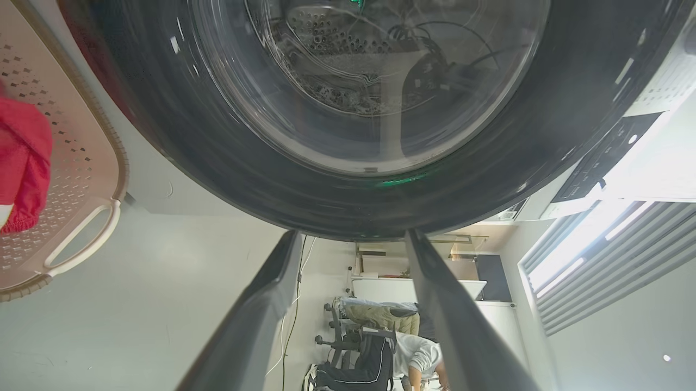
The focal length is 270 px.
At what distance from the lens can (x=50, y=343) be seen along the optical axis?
0.36m
